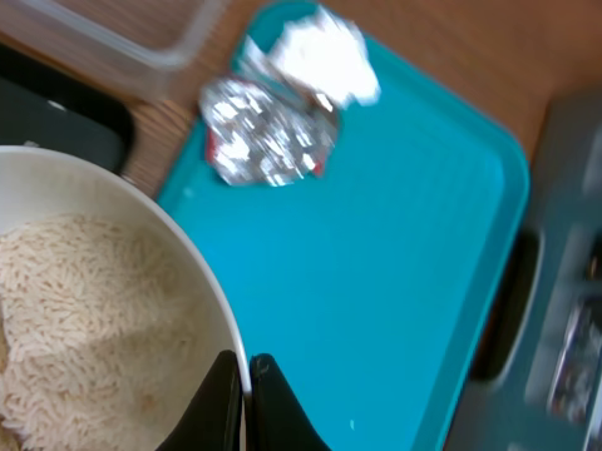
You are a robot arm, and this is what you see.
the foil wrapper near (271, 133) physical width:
0.099 meters
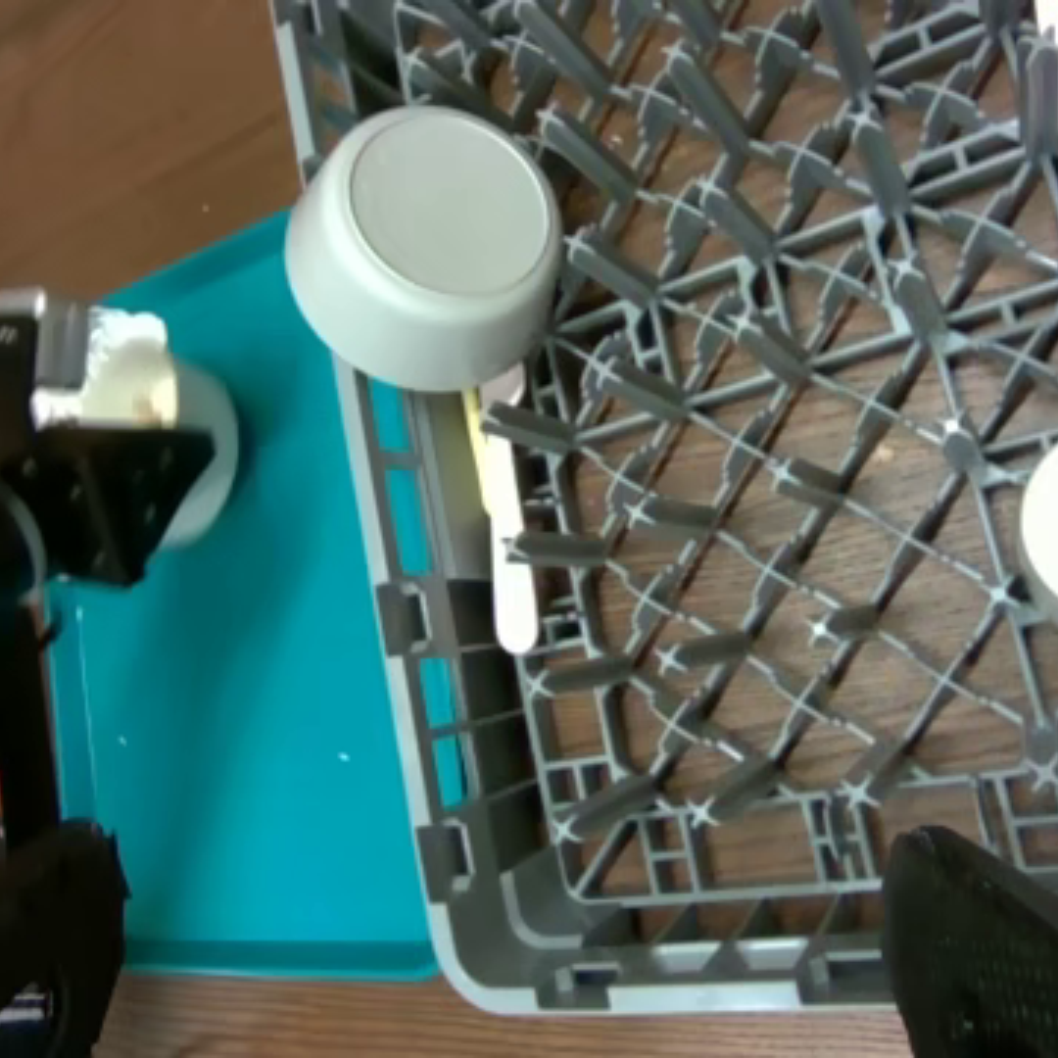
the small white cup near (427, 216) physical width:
0.103 meters
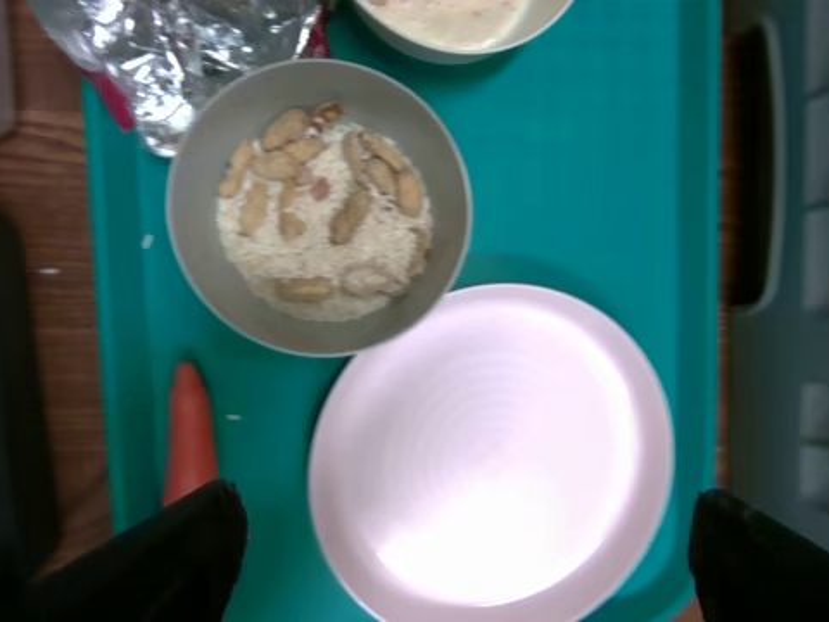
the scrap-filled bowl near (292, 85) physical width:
0.119 meters
